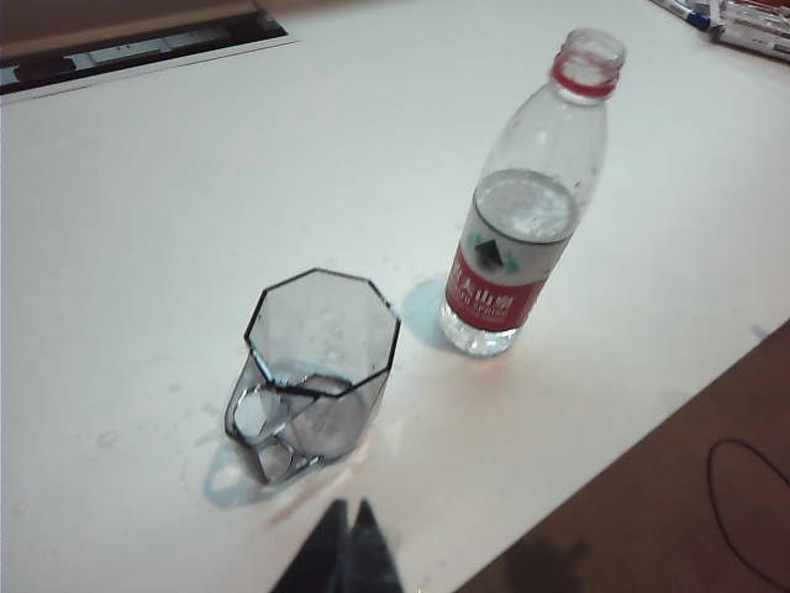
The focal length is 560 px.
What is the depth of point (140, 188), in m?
0.48
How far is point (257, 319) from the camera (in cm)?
29.8
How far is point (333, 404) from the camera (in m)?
0.28
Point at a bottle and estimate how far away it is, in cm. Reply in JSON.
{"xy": [531, 198], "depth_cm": 31.5}
